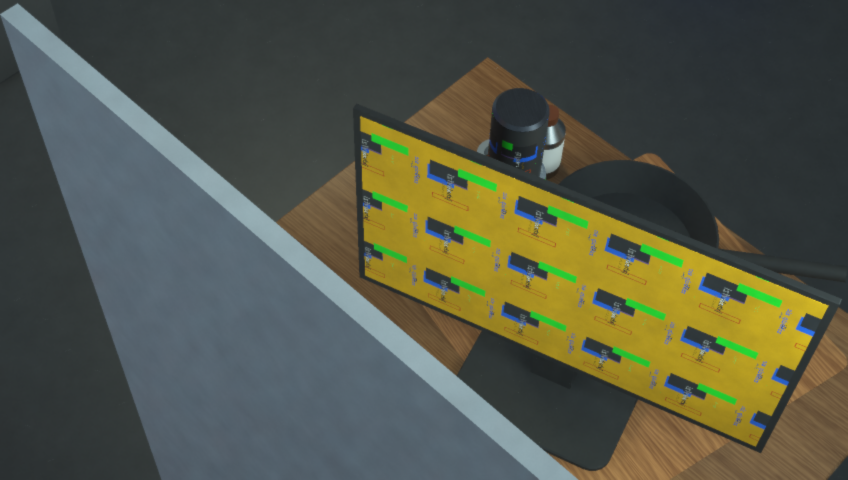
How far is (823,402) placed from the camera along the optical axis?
1.678 meters

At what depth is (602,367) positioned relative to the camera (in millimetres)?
1573

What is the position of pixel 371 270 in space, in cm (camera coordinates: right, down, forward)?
(-6.6, 3.9, 165.6)

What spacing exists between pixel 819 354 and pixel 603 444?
12.85 inches

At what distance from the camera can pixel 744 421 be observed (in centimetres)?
151.7

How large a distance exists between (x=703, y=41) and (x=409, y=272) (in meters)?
1.489

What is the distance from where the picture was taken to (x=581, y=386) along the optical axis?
5.487 ft

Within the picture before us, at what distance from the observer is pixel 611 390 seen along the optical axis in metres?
1.670

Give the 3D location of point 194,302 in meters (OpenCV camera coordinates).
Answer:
(-0.233, 0.064, 1.332)

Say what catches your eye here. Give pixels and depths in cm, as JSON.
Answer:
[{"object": "can", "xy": [519, 129], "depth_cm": 148.5}]

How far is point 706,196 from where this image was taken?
263.5cm

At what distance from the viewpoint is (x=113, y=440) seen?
2.304m

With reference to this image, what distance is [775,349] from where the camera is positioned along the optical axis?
1.383 m

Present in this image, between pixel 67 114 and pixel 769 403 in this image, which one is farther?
pixel 769 403

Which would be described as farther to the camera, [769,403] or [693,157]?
[693,157]

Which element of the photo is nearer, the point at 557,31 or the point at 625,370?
the point at 625,370

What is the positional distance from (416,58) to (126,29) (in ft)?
2.096

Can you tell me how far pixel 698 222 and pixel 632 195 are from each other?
0.341 ft
